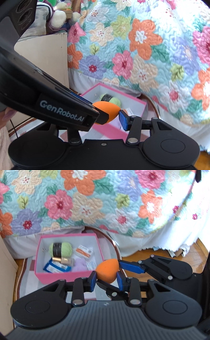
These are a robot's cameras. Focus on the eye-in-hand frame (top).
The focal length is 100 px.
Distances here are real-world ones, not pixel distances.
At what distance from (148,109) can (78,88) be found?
447mm

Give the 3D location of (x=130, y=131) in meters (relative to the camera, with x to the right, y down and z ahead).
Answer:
(0.021, 0.033, 0.069)

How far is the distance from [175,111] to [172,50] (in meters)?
0.241

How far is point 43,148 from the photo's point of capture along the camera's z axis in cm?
4.3

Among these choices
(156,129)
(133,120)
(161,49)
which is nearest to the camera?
(156,129)

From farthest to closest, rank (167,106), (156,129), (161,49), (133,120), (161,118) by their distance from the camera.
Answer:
(161,118)
(167,106)
(161,49)
(133,120)
(156,129)

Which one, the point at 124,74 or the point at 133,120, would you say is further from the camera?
the point at 124,74

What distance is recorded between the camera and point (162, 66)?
31.3 cm

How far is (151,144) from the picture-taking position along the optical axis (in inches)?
1.85

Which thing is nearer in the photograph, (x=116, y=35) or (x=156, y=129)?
(x=156, y=129)

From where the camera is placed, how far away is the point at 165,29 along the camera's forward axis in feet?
0.820

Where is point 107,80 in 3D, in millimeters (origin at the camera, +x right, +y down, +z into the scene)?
(26, -57, 578)

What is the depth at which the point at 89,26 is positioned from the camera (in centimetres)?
50.1

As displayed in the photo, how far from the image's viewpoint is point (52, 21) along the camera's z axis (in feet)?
1.277

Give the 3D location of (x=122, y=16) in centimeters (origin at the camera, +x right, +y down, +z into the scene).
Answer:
(10.3, -39.1, 40.4)

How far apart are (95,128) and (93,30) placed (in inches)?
21.21

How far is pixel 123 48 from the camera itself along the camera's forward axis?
1.567 ft

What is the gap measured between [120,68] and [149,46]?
23.0 centimetres

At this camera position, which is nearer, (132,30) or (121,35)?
(132,30)

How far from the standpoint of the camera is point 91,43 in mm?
504

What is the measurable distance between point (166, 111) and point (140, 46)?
1.006ft

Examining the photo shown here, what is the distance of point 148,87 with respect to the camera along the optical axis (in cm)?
41.1

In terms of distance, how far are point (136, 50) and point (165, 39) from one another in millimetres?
136
